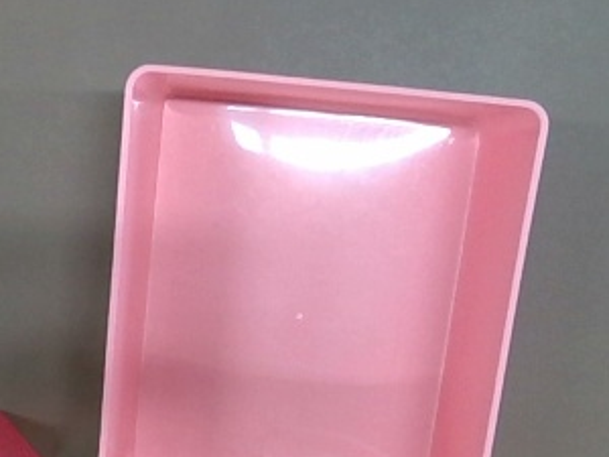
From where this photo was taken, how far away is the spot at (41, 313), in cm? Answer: 56.2 centimeters
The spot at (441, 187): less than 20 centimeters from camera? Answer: Nope
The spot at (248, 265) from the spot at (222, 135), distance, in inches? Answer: 3.7 inches
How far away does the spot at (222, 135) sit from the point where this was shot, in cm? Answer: 55.1 centimeters
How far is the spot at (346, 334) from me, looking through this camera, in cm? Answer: 57.2 centimeters
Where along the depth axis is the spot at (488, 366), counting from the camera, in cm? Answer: 49.6 centimeters
